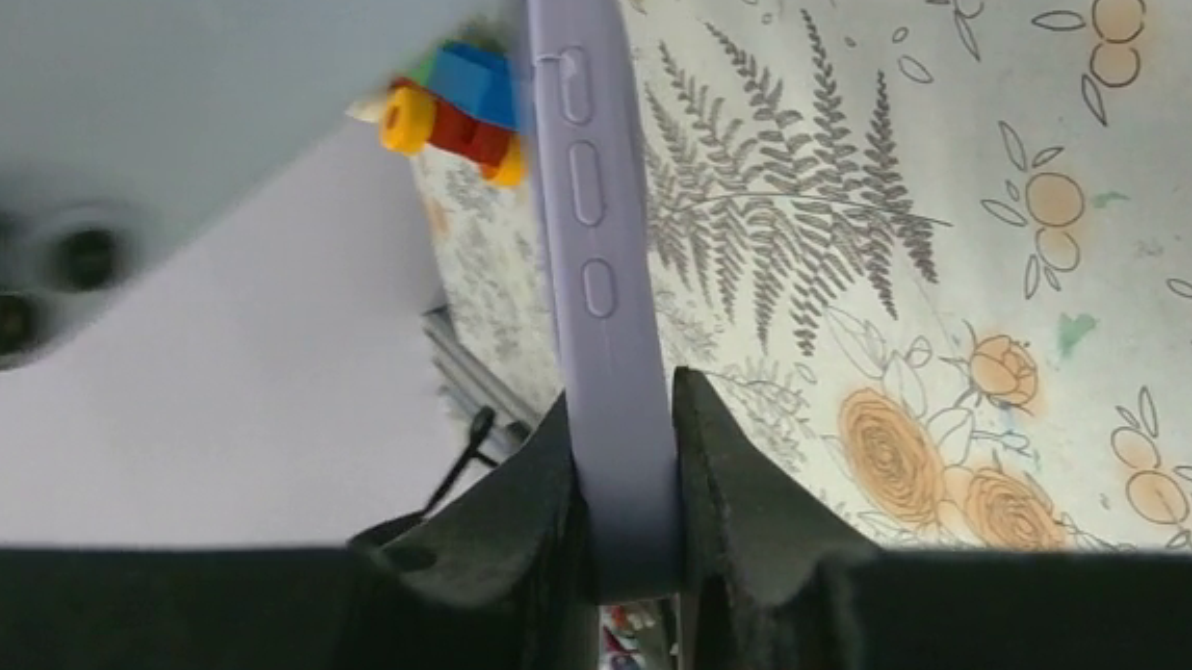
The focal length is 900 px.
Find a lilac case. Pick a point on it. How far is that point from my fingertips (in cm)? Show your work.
Where the fingertips would meet: at (640, 389), depth ≈ 14.9 cm
Lilac case: at (583, 134), depth ≈ 11.7 cm
Ahead = object depth - fingertip depth = 11.7 - 14.9 = -3.2 cm
Right of the fingertips ≈ -0.7 cm
Down from the fingertips ≈ -3.7 cm
Total distance = sqrt(ahead^2 + right^2 + down^2) = sqrt((-3.2)^2 + (-0.7)^2 + (-3.7)^2) = 4.9 cm
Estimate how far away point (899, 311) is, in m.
0.221
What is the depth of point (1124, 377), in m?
0.170
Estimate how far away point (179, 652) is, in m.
0.032
